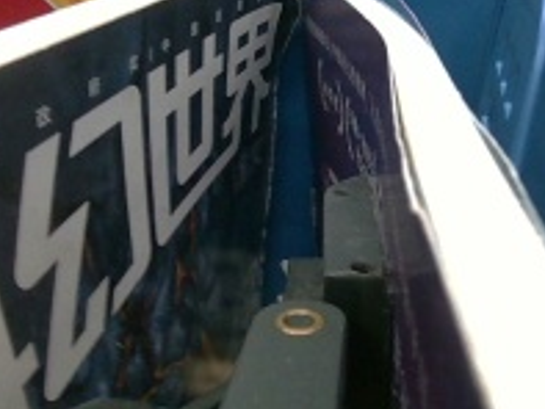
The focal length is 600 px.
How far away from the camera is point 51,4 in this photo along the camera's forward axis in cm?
21.1

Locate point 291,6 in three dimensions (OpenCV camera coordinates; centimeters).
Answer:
(0.7, -6.3, 19.1)

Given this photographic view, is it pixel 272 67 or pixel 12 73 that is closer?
pixel 12 73

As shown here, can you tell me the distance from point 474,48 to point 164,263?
127 millimetres

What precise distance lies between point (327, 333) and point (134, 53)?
59 mm

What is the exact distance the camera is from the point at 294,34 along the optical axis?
19.7 cm

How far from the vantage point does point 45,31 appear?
78 millimetres

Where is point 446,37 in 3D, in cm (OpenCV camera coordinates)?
(5.9, -5.7, 19.6)

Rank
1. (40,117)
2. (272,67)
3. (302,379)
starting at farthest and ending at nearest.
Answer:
(272,67) > (40,117) > (302,379)

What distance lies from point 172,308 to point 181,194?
27mm

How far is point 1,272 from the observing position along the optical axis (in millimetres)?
83

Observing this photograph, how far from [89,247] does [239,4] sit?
7.6cm

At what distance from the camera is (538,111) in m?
0.198

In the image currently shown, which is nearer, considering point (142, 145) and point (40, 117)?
point (40, 117)

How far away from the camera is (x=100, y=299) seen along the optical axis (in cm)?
11.1

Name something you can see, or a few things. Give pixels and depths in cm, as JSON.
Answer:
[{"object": "dark-covered book", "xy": [103, 216], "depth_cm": 10.8}]

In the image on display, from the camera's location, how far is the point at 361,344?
85 mm

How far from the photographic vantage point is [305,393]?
6.2 cm
